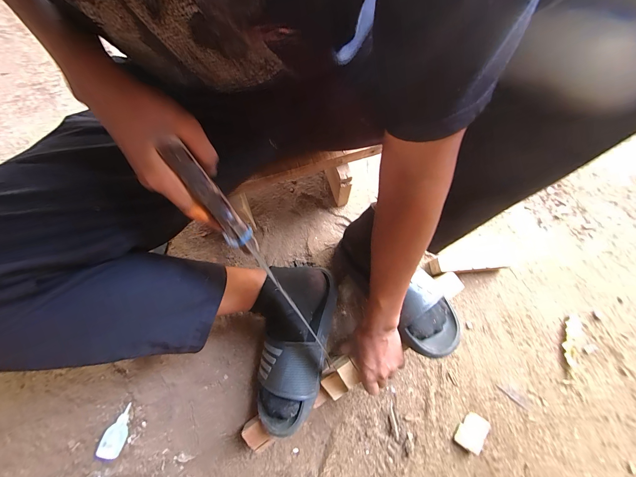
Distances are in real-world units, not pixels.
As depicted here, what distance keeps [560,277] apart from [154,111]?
75.7cm

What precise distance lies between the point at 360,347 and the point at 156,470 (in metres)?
0.409

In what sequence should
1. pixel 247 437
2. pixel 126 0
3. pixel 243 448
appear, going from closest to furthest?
pixel 126 0
pixel 247 437
pixel 243 448

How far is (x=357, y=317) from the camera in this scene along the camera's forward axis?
0.518 metres

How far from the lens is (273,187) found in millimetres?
605

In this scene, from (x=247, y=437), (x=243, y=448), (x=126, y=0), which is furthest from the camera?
(x=243, y=448)

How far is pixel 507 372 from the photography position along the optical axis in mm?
505

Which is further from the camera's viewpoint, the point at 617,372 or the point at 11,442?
the point at 617,372

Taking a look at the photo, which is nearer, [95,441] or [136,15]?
[136,15]

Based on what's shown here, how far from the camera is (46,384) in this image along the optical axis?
1.626ft

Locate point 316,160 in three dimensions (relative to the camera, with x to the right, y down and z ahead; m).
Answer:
(-0.003, -0.136, 0.475)

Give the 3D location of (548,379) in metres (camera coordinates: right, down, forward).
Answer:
(0.425, 0.261, 0.502)

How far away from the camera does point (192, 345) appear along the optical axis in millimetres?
377

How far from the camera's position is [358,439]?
47.3 cm

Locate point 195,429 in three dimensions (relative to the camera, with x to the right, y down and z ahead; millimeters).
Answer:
(-216, 338, 481)

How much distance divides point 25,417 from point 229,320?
1.217 feet

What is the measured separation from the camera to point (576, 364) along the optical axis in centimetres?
51.4

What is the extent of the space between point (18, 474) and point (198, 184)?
0.605 m

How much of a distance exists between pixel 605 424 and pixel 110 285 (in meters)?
0.815

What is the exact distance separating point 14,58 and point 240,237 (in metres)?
0.981

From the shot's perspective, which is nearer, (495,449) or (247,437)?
(247,437)

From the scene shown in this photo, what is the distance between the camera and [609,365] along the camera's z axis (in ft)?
1.690

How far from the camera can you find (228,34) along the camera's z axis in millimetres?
241
